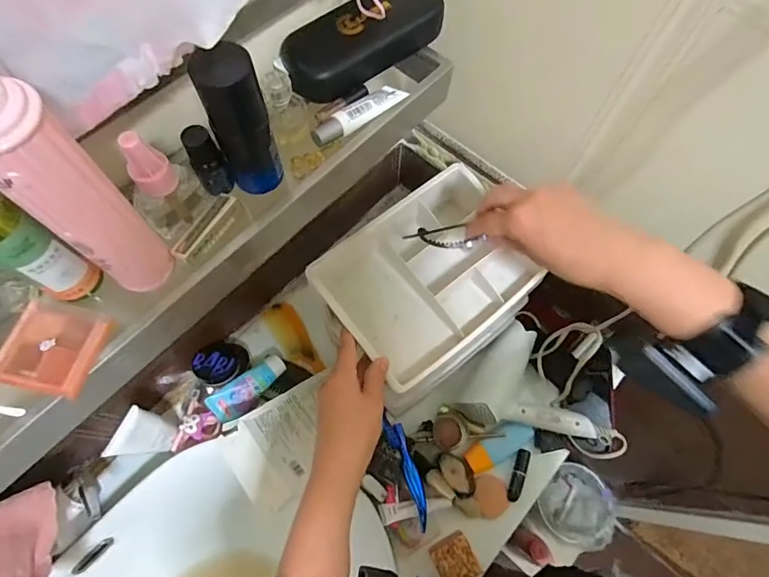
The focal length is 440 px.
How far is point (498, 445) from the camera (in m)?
0.637
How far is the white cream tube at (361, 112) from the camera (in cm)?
39.0
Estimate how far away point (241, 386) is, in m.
0.634
